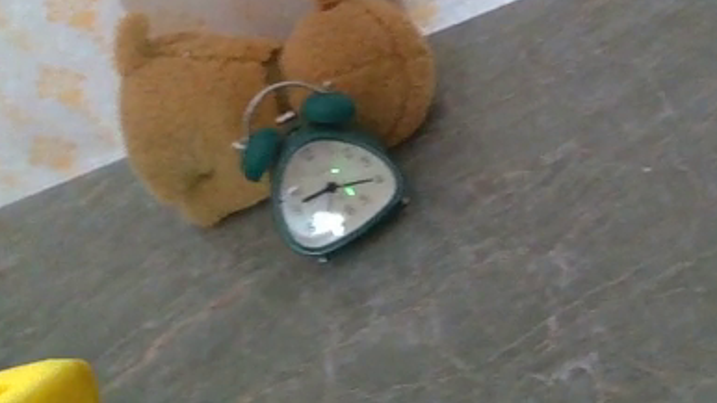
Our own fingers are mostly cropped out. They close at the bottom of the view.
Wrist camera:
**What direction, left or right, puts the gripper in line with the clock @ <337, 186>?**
Left.

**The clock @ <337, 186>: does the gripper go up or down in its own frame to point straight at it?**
Down.

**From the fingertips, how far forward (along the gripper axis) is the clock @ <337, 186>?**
Around 33.6 centimetres.

